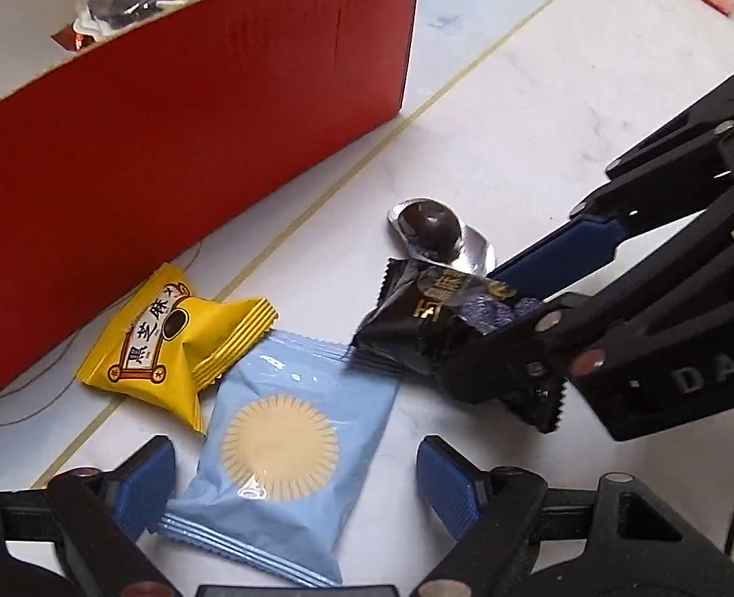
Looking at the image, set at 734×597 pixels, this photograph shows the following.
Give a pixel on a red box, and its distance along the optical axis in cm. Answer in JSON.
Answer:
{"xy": [99, 210], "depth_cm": 14.6}

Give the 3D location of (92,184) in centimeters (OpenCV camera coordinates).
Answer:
(-8.3, -3.6, 13.6)

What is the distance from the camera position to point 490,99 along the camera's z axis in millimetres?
277

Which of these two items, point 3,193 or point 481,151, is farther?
point 481,151

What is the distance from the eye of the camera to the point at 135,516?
0.333ft

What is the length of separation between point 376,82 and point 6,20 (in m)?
0.23

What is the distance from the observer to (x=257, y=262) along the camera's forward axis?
20.1 cm

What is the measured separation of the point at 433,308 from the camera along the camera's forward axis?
0.16 m

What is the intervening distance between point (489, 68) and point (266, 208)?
18.3 centimetres

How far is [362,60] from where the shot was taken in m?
0.20

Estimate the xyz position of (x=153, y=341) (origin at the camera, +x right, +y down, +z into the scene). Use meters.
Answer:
(-0.070, 0.014, 0.157)

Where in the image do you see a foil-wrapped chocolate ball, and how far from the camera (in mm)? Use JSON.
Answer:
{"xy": [430, 228], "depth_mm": 205}

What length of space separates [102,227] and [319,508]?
11.5 cm

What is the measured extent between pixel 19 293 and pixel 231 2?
116 mm

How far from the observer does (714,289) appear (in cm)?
7.7

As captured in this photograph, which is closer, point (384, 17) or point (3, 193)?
point (3, 193)

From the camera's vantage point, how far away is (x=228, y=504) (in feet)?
0.44

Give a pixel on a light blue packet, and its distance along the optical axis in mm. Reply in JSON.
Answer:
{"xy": [282, 469], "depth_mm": 143}

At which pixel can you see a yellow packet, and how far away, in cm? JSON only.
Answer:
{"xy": [166, 346], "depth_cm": 15.4}

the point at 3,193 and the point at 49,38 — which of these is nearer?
the point at 3,193

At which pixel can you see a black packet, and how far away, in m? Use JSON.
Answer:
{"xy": [410, 326], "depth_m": 0.158}

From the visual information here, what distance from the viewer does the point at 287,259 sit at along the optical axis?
203 mm
